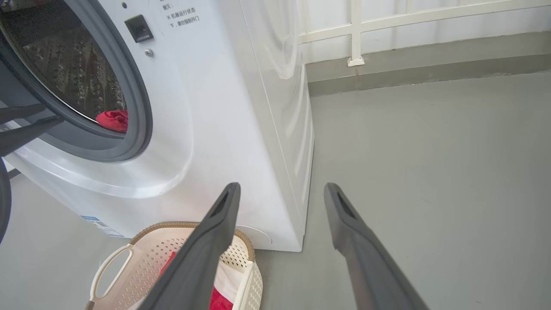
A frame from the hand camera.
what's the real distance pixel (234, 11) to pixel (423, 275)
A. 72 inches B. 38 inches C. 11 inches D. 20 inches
D. 20 inches
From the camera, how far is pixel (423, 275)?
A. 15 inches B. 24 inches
A. 15 inches
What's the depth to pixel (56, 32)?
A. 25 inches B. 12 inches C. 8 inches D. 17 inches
D. 17 inches
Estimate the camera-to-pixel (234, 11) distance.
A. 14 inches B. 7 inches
B. 7 inches
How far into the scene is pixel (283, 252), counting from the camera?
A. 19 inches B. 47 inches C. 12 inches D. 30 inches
A. 19 inches
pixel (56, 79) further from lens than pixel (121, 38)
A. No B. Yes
B. Yes
